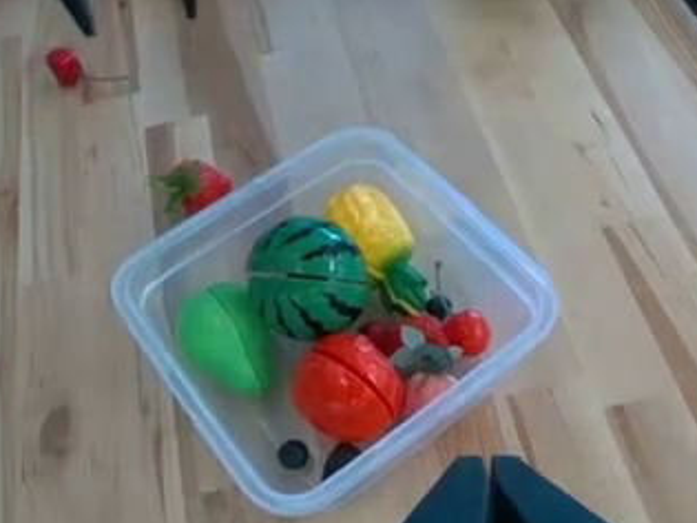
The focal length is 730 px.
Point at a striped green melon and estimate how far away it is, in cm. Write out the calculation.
Location: (310, 286)
Edges: (289, 221), (323, 333)
Size in pixels = sqrt((323 - 289)**2 + (333 - 221)**2) = 117 px
Actual size ~ 6.2 cm
Distance from the camera = focal length * actual size / size in pixels = 730 * 6.2 / 117 = 38.7 cm
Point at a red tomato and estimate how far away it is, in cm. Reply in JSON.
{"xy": [467, 326], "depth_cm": 38.7}
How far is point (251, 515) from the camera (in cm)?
36.5
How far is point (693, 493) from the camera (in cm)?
36.0
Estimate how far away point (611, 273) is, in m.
0.422
